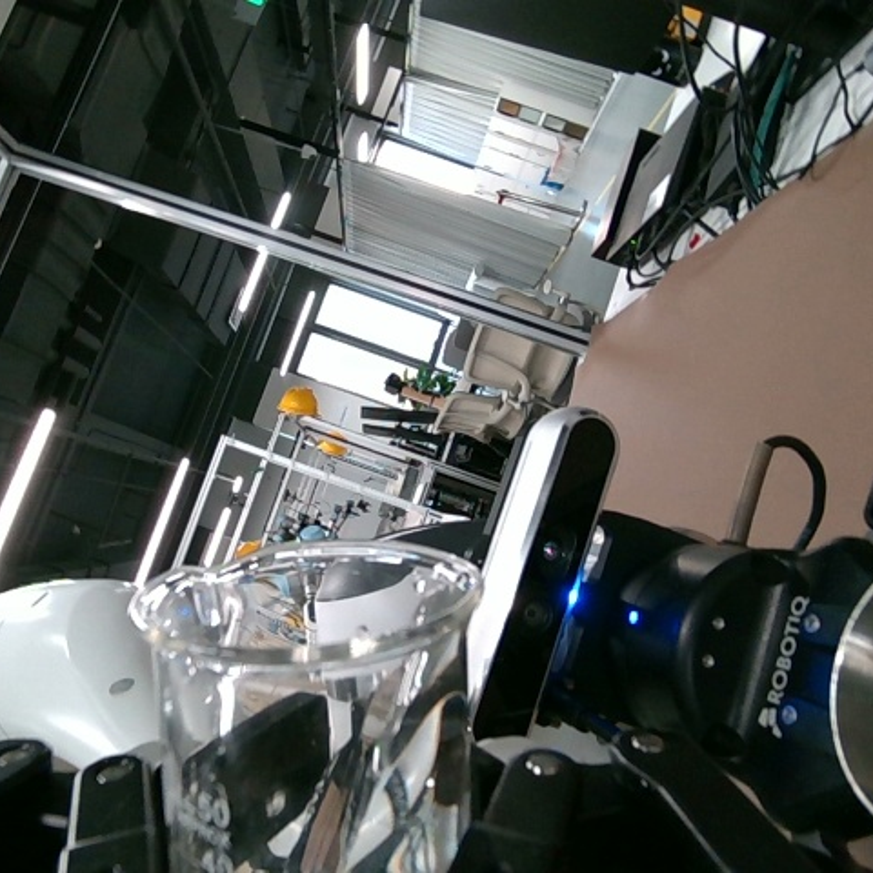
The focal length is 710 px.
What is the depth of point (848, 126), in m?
0.622
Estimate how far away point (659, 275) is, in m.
1.001
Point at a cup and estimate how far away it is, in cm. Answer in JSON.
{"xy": [311, 677], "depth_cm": 9.1}
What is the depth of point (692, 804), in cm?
8.7
